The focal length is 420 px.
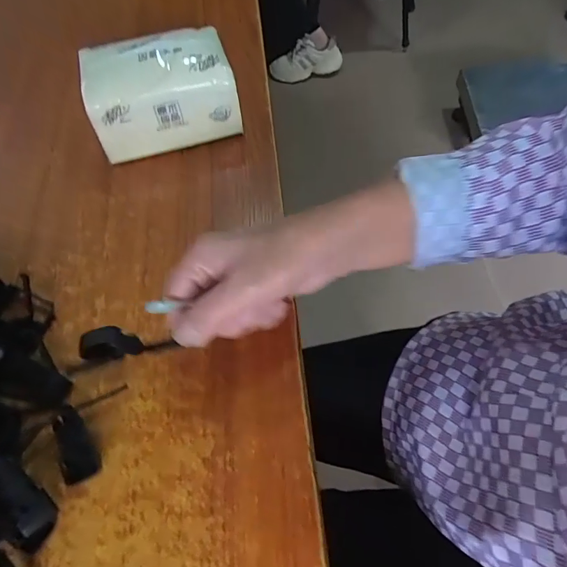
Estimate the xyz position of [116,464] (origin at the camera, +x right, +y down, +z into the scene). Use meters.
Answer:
(-0.110, 0.119, 0.278)

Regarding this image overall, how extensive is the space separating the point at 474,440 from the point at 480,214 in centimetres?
18.1

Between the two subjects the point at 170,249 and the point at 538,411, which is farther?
the point at 170,249

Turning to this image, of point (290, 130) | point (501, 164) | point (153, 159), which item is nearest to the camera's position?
point (501, 164)

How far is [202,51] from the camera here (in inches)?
14.96

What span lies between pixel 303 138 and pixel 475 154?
1.322m

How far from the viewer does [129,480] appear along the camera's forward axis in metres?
0.274

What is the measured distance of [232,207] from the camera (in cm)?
39.3

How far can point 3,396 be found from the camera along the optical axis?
294 mm

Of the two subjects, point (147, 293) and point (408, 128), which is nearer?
point (147, 293)

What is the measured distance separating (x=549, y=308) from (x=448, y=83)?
137.1 centimetres

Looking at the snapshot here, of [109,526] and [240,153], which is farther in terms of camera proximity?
[240,153]

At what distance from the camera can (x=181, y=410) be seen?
29.5 cm

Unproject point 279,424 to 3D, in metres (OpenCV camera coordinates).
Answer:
(-0.003, 0.096, 0.288)

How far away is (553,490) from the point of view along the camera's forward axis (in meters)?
0.262

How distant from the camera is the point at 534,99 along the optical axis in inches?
46.27

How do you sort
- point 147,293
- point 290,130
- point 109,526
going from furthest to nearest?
point 290,130
point 147,293
point 109,526

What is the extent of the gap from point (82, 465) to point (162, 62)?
326 mm

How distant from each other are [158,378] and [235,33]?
16.23 inches

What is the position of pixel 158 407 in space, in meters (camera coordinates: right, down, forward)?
(-0.088, 0.087, 0.297)

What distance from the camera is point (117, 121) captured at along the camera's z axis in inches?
14.78

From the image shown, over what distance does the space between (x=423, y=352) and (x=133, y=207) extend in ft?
1.014

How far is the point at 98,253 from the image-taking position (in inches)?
14.30
